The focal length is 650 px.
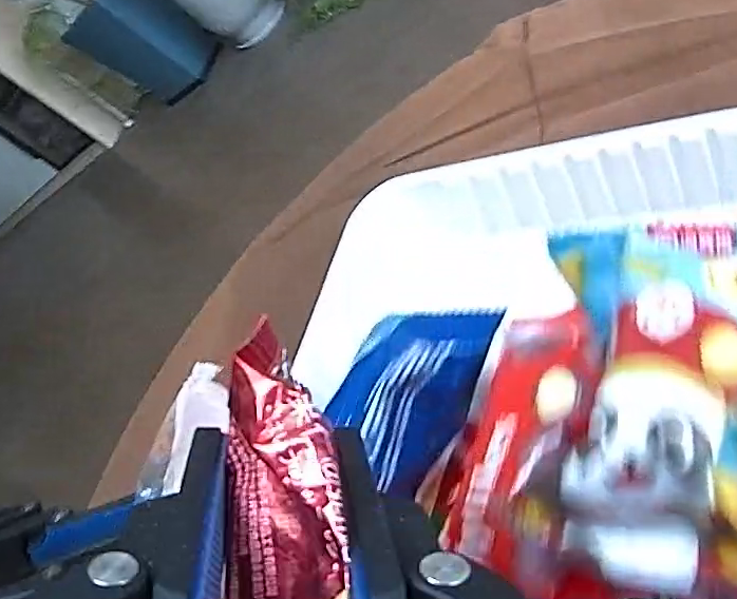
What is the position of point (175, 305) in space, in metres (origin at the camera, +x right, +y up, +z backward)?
(-0.483, -0.016, -1.582)

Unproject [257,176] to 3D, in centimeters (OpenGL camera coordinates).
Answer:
(-27.7, 31.0, -159.8)

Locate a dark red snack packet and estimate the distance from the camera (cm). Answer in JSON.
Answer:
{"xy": [287, 522], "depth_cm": 10.9}

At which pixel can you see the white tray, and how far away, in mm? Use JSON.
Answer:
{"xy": [641, 163], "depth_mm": 222}

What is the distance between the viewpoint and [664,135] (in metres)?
0.213

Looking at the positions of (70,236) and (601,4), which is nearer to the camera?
(601,4)

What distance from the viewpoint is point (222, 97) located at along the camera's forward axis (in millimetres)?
2033

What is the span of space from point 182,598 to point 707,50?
277 mm

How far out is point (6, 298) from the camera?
2.784 meters

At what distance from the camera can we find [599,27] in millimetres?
291

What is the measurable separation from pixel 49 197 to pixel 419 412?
343.1cm

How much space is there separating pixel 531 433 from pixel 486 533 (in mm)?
27

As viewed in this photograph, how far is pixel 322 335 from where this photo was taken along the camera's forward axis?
25.9cm

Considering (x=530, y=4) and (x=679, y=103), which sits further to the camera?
(x=530, y=4)

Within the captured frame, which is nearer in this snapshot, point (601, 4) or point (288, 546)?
point (288, 546)

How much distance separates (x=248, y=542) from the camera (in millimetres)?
107

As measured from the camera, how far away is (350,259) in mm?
271

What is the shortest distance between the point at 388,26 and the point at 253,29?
0.718 m

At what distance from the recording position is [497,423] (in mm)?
167
